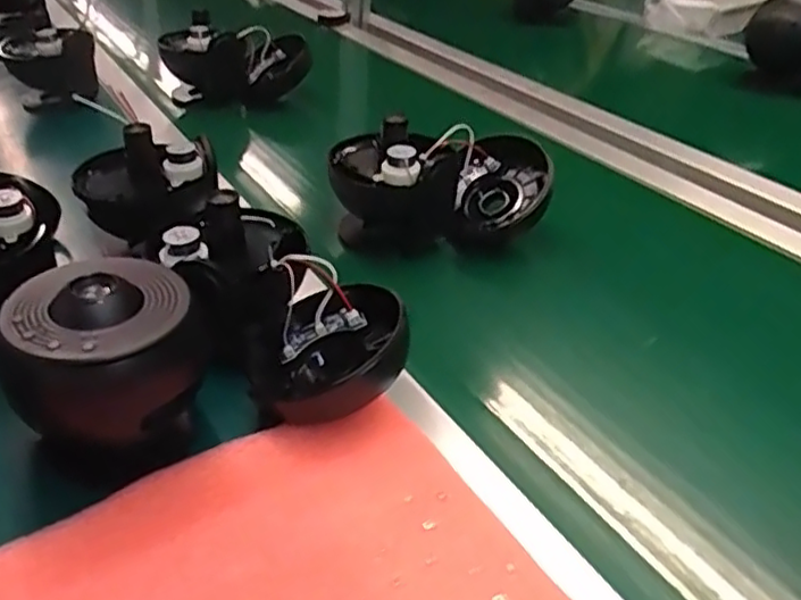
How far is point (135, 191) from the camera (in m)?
0.575
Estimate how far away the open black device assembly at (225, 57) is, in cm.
92.8
